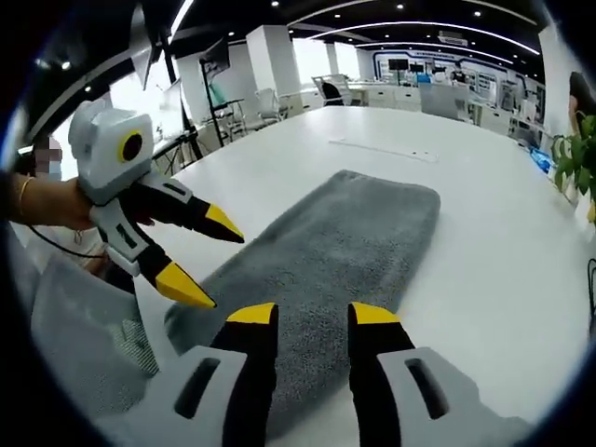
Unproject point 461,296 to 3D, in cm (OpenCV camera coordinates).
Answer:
(15.8, 8.1, 14.4)

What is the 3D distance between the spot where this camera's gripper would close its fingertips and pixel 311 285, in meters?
0.061

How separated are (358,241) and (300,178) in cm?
20.6

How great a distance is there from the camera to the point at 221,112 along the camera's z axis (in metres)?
2.112

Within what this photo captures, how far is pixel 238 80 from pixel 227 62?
329.1 cm

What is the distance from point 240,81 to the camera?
377.5 centimetres

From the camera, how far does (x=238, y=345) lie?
0.198 feet

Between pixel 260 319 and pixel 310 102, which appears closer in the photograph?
pixel 260 319

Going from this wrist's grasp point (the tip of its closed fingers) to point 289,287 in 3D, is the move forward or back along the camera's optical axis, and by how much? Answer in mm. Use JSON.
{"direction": "forward", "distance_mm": 60}

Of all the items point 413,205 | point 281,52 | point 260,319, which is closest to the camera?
point 260,319

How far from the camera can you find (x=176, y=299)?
107 mm

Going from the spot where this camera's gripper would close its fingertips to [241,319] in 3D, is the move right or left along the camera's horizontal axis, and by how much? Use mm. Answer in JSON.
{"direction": "left", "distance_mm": 43}

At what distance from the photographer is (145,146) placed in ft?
0.384

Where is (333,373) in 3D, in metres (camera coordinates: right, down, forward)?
(0.020, 0.119, 0.114)

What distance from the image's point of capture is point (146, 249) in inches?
4.34

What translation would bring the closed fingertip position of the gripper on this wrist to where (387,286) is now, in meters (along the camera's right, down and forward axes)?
(0.064, 0.009, 0.039)

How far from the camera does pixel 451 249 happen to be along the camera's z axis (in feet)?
0.627

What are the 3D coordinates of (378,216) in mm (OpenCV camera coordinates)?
(90, -2, 240)

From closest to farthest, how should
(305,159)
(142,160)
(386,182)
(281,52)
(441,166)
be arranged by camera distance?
1. (142,160)
2. (386,182)
3. (441,166)
4. (305,159)
5. (281,52)

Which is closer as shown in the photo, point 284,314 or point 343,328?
point 343,328

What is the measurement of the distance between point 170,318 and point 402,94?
2.878m

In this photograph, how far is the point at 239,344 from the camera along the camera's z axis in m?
0.061

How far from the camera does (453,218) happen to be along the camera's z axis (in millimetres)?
226

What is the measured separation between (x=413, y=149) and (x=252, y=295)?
46.5cm

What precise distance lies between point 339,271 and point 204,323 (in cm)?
15.1

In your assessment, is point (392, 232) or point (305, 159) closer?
point (392, 232)

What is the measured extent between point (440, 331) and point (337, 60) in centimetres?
694.9
